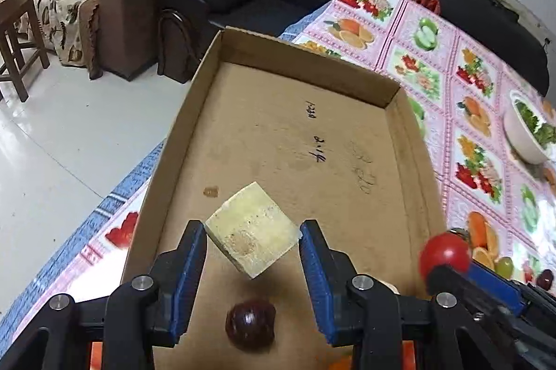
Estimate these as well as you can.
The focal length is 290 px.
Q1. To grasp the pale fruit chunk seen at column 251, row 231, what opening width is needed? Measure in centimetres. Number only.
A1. 2.9

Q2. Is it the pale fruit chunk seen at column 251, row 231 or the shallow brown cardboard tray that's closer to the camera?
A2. pale fruit chunk

